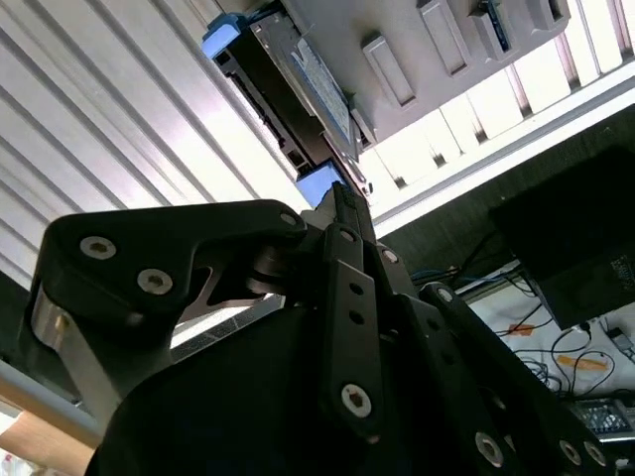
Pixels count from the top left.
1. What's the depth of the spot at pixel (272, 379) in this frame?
~2.7 in.
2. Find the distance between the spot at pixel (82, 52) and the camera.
~12.2 in.
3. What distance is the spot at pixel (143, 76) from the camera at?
~12.6 in.
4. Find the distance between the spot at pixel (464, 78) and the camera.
~12.0 in.
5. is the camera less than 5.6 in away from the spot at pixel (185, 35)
No.
